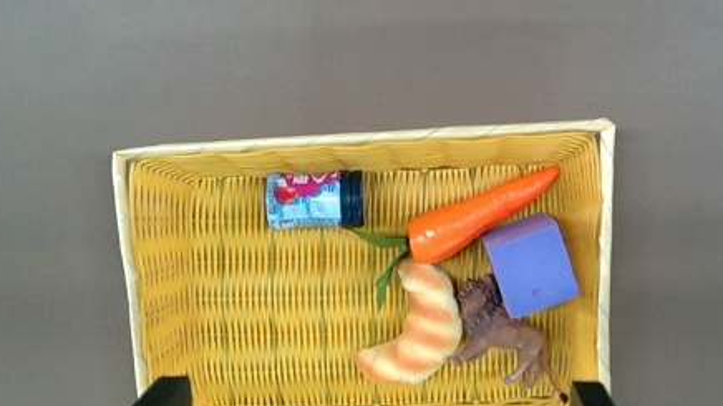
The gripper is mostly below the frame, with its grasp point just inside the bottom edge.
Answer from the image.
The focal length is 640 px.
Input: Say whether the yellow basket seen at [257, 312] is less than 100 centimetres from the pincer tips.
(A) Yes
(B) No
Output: (A) Yes
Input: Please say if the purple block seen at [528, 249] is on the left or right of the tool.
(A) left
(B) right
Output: (B) right
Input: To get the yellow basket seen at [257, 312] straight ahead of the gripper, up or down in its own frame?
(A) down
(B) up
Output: (A) down
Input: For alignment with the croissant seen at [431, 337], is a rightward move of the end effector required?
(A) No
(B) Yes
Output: (B) Yes
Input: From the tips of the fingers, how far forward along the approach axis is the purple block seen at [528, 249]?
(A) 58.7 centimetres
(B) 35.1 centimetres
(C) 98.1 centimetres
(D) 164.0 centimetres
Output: (B) 35.1 centimetres
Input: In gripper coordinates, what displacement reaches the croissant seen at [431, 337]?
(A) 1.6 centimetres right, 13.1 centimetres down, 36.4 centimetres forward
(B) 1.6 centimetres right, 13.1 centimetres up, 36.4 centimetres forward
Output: (A) 1.6 centimetres right, 13.1 centimetres down, 36.4 centimetres forward
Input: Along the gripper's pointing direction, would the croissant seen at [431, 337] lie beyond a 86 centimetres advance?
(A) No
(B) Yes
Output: (A) No
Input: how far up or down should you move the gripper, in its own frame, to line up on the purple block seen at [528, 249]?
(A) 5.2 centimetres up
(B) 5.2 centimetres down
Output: (B) 5.2 centimetres down
